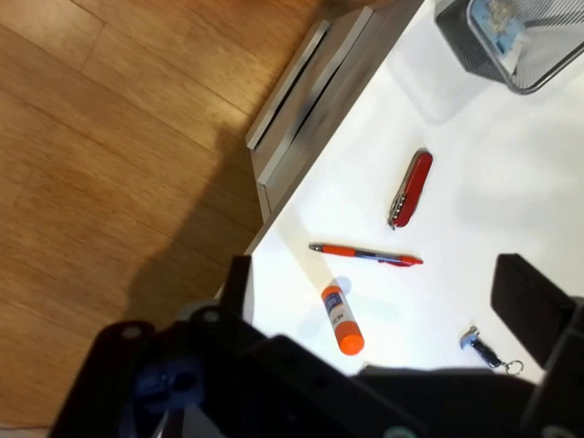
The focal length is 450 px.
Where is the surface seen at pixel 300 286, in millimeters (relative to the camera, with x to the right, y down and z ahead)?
(10, 82, 540)

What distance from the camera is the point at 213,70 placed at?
3.932 ft

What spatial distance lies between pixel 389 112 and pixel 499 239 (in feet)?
0.71

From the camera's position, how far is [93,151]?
1211 mm

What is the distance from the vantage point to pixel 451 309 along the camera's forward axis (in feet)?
1.89

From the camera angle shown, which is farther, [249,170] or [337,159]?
[249,170]

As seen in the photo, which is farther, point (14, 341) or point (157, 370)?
point (14, 341)

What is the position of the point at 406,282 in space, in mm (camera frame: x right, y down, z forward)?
(142, 79, 556)

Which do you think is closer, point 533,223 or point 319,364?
point 319,364

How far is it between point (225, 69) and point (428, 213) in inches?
33.65

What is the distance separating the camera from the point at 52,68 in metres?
1.14

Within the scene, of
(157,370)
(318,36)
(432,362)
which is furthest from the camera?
(318,36)

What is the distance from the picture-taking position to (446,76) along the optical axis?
48.5cm

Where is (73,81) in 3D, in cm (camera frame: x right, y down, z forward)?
(-56.6, -35.5, 115.1)

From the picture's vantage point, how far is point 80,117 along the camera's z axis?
1.18m

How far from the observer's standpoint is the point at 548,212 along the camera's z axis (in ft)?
1.80

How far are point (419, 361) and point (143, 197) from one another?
3.052 ft

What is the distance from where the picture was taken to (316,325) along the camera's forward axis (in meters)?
0.56

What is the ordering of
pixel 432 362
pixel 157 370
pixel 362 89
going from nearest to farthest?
pixel 157 370, pixel 362 89, pixel 432 362

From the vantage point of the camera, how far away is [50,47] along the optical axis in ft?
3.69

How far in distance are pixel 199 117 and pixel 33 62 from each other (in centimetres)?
43.0

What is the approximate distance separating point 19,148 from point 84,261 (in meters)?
0.36

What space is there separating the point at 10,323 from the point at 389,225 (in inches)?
51.01
